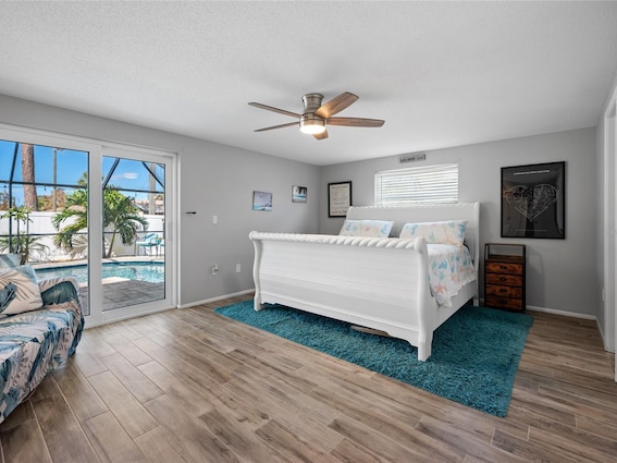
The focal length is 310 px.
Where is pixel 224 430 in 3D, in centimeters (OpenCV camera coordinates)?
(-46, 110, 168)

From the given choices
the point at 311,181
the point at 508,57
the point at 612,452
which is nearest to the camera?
the point at 612,452

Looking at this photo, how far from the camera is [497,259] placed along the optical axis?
13.2 feet

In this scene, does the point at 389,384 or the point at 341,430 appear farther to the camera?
the point at 389,384

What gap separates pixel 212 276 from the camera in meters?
4.35

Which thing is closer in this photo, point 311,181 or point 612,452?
point 612,452

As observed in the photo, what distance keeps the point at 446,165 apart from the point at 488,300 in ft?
6.55

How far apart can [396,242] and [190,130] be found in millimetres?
2808

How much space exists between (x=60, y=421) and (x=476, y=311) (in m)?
4.14

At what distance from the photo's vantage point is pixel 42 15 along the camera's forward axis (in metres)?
1.63

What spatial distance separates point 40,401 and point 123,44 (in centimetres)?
233

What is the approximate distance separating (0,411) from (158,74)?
2.32 m

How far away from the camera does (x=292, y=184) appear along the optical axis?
18.4 feet

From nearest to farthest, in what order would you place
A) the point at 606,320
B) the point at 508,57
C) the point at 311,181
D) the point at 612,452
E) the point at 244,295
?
the point at 612,452 → the point at 508,57 → the point at 606,320 → the point at 244,295 → the point at 311,181

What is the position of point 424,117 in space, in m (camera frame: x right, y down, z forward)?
(1.22, -1.20, 3.29)

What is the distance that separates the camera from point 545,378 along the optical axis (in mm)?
2288

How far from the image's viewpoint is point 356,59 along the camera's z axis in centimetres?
212

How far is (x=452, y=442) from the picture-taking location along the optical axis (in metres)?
1.62

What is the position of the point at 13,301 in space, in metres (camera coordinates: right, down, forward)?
(-2.16, 0.51, 2.17)

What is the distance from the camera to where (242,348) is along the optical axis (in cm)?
275

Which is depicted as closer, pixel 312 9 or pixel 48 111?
pixel 312 9

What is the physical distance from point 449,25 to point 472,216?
3.05 metres

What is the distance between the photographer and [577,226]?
3.79 m
